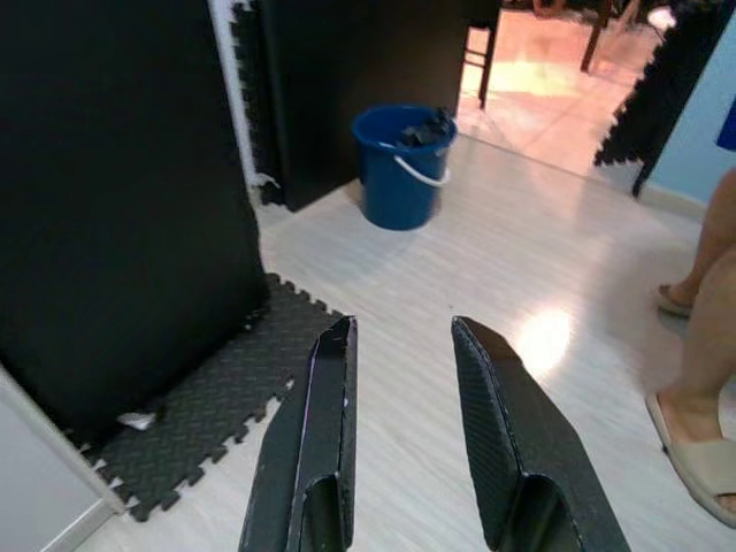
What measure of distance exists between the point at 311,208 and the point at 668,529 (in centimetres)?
112.7

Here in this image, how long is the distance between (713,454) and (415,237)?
0.821 m

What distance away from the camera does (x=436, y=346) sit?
1.076 m

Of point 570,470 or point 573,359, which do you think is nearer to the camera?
point 570,470

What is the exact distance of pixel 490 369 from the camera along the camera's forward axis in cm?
8.6

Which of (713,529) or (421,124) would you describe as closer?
(713,529)

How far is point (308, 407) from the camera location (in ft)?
0.256

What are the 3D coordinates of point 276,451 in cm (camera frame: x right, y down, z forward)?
(-1.5, 2.8, 7.4)

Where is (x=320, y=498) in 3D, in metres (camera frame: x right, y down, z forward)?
(-0.007, 0.031, 0.065)

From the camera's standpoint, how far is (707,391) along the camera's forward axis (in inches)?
33.49

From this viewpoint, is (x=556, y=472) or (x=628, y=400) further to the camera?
(x=628, y=400)

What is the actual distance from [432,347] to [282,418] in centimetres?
101.3

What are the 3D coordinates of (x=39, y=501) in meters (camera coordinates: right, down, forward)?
(-0.460, 0.318, 0.666)

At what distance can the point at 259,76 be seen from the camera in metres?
1.154

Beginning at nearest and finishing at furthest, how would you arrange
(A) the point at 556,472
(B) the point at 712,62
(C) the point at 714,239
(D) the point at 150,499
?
(A) the point at 556,472
(D) the point at 150,499
(C) the point at 714,239
(B) the point at 712,62

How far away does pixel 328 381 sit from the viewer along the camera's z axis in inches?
3.17

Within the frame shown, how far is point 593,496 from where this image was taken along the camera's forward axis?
0.223ft

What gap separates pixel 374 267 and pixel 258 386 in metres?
0.452

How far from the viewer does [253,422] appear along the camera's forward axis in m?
0.930

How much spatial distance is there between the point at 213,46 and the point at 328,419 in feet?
2.517

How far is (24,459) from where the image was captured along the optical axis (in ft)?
2.022

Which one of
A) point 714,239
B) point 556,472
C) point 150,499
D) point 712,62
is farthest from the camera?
point 712,62

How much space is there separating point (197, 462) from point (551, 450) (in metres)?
0.915
